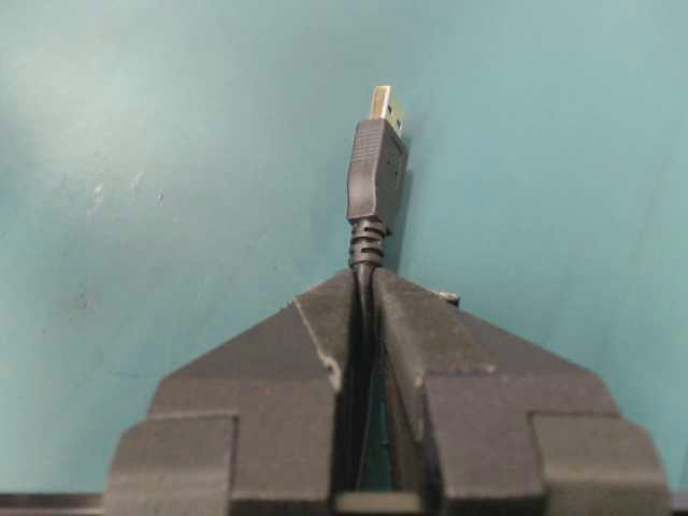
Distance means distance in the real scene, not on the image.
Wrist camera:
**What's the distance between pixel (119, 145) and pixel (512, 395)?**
115 mm

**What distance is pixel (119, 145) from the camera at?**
163 mm

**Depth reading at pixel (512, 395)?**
85 mm

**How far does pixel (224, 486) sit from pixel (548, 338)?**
101 mm

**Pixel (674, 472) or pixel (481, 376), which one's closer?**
Pixel (481, 376)

